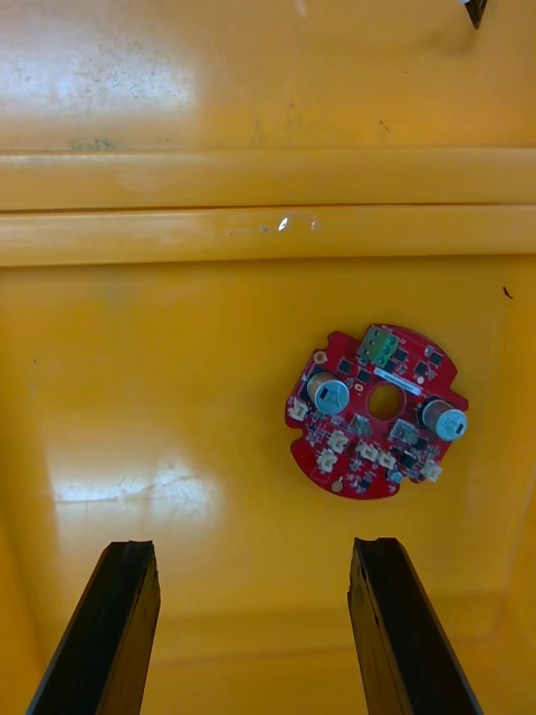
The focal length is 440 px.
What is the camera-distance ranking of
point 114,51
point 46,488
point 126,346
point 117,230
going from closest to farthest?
point 117,230 → point 114,51 → point 126,346 → point 46,488

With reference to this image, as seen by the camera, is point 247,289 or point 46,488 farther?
point 46,488

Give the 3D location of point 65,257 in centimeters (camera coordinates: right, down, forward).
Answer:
(-5.7, -2.6, 13.0)

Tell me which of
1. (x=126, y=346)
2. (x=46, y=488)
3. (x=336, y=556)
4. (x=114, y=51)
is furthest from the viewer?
(x=336, y=556)

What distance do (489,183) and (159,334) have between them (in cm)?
14.5

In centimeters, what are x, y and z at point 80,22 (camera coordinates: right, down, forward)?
(-6.6, -12.1, 16.2)

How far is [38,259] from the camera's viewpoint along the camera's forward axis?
130 mm

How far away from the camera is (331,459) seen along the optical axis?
0.214 metres

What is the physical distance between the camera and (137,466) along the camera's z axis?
231mm

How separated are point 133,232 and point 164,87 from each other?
0.267 feet

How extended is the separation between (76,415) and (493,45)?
0.245m

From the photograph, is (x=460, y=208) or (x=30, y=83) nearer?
(x=460, y=208)

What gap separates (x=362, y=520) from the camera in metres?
0.255

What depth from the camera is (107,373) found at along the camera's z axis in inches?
8.33

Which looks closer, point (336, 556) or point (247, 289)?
point (247, 289)

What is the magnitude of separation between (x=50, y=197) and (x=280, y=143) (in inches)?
3.90

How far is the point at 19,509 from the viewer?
0.236m

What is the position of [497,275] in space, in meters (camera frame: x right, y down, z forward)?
(0.115, -0.034, 0.209)

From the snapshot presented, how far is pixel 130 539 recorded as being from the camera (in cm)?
24.8

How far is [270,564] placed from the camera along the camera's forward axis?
0.861 ft

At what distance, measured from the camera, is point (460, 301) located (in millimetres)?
212

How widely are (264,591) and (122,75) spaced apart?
0.925 feet

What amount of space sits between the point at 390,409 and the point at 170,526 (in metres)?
0.138
